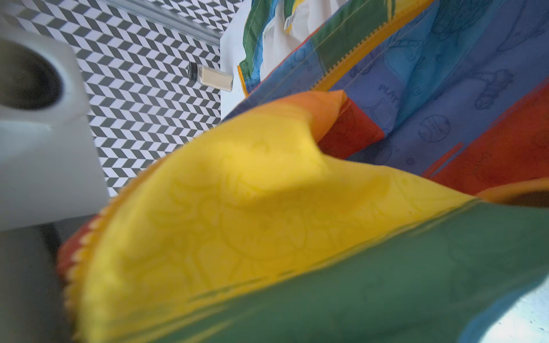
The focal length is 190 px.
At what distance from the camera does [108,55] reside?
1.760ft

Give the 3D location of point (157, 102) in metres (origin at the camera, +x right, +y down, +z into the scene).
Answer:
(-0.425, -0.230, 0.606)

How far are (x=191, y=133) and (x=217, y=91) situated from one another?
0.181 meters

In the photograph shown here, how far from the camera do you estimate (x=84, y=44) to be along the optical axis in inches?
20.02

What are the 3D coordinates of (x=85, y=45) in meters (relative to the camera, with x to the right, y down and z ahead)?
(-0.547, -0.334, 0.511)

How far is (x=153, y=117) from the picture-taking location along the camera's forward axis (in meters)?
0.604

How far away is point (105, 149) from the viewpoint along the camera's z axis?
54.6 cm

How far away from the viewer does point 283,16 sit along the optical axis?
13.30 inches

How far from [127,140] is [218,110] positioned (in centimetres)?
29.5

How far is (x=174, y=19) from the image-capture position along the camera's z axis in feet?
1.902

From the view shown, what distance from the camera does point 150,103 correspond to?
0.597 meters

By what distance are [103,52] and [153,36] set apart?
14.1 cm

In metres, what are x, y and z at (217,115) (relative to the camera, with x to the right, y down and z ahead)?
(-0.274, -0.224, 0.713)

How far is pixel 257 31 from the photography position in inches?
16.27

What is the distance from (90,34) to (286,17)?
22.40 inches

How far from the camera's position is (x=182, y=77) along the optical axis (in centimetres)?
63.8

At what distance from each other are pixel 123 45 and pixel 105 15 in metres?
0.066

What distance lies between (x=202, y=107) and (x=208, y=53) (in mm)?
181
